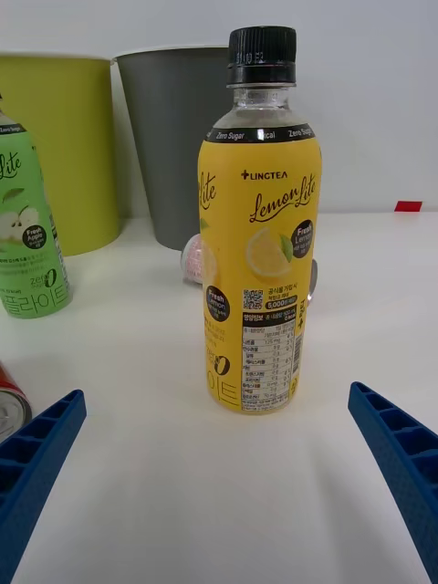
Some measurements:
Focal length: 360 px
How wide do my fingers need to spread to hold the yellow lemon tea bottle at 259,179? 5.9 cm
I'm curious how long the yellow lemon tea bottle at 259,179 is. 20.5 cm
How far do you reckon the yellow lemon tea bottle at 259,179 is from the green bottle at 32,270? 25.1 cm
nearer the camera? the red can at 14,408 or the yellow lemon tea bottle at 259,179 the yellow lemon tea bottle
